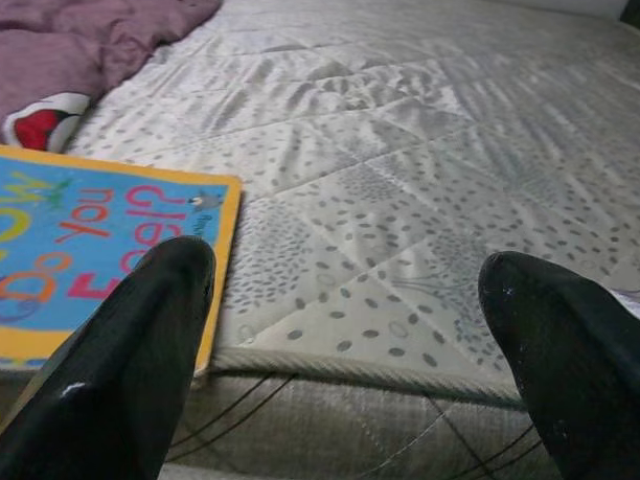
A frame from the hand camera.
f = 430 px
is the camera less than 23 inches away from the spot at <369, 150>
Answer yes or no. yes
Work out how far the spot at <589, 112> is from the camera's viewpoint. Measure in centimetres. approximately 59.2 centimetres
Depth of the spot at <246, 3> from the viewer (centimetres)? approximately 77.9 centimetres
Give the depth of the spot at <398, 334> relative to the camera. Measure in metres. approximately 0.237 metres
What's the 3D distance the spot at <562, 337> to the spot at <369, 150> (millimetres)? approximately 345 millimetres
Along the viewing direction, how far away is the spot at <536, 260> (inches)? approximately 3.5 inches
